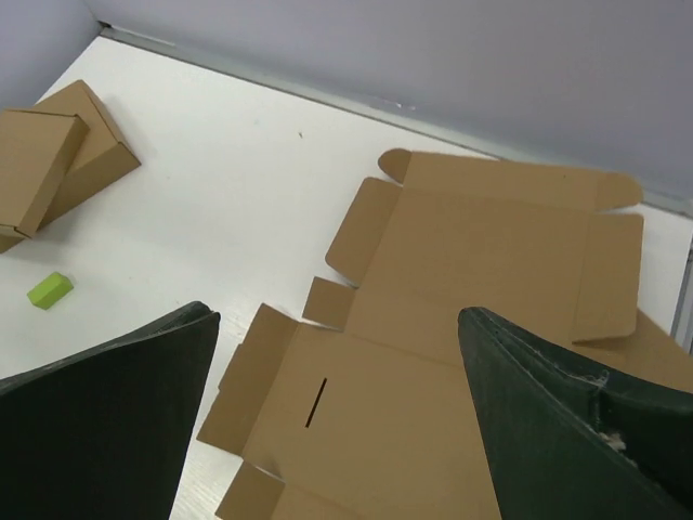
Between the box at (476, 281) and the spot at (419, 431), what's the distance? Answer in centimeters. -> 19.7 cm
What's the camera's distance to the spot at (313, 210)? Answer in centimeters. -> 63.4 cm
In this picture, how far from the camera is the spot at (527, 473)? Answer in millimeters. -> 94 mm
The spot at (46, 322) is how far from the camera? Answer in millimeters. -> 612 mm
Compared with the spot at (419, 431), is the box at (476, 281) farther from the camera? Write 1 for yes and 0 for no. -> 1
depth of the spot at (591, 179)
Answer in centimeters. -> 55.8 cm
